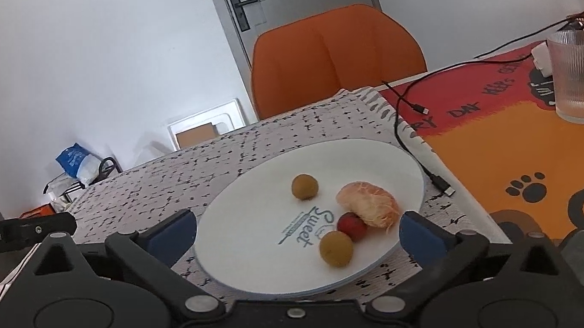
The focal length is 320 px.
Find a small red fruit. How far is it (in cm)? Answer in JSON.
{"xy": [349, 223], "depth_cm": 23.8}
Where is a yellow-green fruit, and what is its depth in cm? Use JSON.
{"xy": [335, 246], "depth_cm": 22.2}
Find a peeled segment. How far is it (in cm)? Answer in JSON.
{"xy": [371, 202], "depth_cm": 24.8}
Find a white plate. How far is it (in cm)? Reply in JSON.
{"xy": [250, 244], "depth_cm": 28.1}
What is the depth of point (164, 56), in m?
1.698
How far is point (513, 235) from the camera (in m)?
0.197
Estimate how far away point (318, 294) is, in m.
0.215
